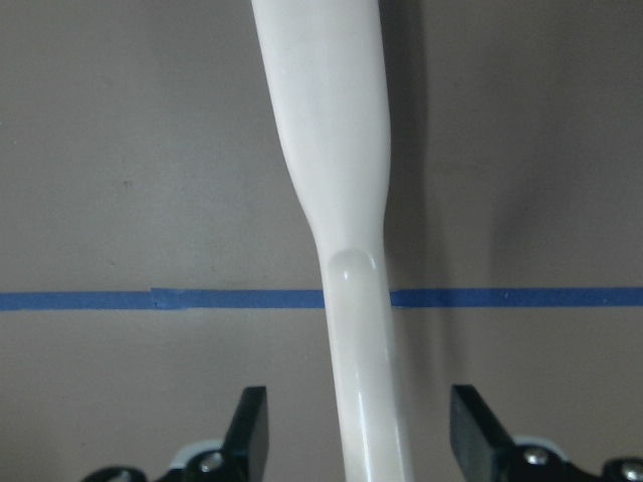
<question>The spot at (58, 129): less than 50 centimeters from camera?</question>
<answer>yes</answer>
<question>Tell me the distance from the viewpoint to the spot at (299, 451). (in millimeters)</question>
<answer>252</answer>
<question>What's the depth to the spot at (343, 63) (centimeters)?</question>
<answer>14.2</answer>
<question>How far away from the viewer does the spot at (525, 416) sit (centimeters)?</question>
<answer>24.1</answer>
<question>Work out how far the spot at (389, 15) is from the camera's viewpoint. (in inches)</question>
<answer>7.4</answer>
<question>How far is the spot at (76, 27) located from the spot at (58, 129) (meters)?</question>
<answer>0.044</answer>
